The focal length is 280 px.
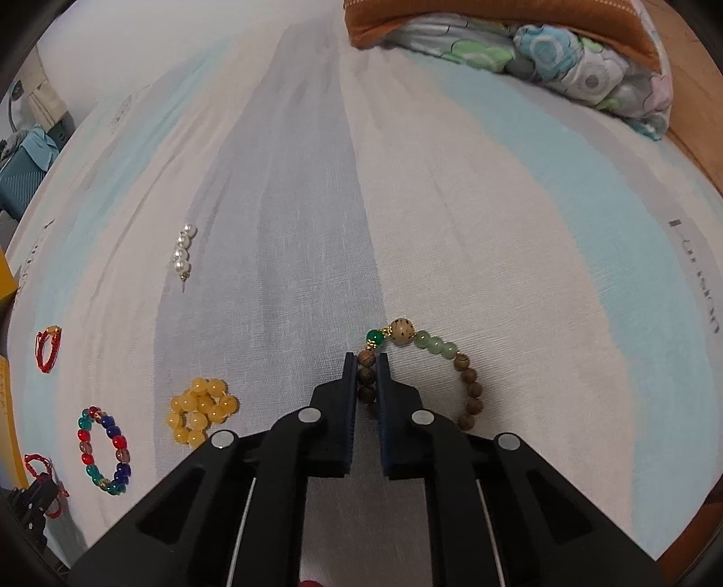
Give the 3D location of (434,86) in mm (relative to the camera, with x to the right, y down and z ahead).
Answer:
(93, -297, 310)

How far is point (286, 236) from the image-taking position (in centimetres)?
17.2

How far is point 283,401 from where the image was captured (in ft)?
0.410

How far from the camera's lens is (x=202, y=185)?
212mm

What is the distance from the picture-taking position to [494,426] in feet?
0.376

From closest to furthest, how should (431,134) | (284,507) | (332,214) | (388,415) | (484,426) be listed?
(284,507) < (388,415) < (484,426) < (332,214) < (431,134)

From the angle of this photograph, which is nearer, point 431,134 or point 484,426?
point 484,426

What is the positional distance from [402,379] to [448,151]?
0.642 ft

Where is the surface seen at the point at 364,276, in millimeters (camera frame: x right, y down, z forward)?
(-3, -10, 156)

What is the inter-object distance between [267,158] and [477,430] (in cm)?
26.3

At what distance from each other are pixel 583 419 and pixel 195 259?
0.873 feet

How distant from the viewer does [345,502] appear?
0.335 feet

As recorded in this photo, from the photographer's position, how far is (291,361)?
13.4cm

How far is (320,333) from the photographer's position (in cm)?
14.1

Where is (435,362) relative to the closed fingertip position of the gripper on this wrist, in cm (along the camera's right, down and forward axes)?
(3.1, -0.3, 0.2)

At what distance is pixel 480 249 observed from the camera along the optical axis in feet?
0.531

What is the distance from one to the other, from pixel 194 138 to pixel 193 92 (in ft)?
0.967

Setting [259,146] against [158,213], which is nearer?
[158,213]

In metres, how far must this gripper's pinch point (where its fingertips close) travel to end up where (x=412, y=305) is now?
0.041

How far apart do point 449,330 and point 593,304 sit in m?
0.106

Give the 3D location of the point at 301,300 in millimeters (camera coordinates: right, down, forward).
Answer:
(-38, 4, 150)

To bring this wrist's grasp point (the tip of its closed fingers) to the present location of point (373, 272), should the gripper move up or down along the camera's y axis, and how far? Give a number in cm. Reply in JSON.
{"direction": "up", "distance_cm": 4.9}

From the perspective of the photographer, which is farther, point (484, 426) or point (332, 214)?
point (332, 214)

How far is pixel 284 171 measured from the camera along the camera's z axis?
0.209m

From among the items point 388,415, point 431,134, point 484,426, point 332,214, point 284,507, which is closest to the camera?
point 284,507

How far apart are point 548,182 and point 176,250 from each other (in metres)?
0.310

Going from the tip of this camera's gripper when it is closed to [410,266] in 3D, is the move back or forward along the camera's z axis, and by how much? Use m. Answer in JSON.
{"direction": "forward", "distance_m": 0.028}
